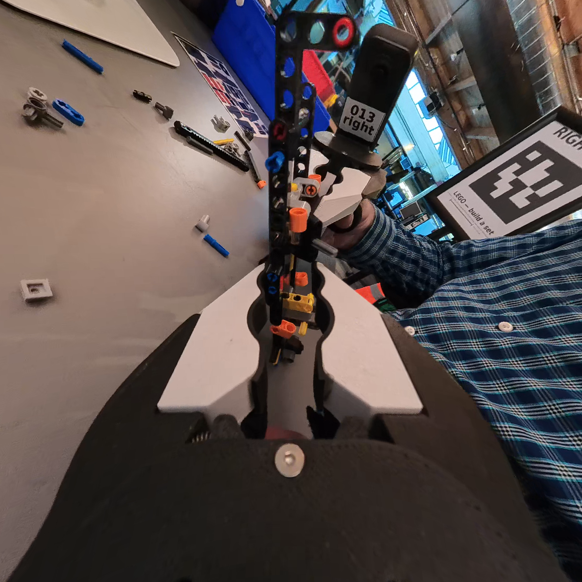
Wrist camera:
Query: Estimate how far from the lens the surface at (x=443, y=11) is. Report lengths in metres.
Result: Estimated at 3.99 m.
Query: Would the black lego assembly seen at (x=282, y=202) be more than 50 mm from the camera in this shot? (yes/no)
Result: Yes
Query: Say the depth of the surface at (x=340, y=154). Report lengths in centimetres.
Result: Somewhere near 23 cm.
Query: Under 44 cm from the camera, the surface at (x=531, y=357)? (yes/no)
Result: Yes
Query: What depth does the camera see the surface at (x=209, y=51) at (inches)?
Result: Approximately 18 in.
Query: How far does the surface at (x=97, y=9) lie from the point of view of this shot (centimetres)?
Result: I'd say 23 cm.
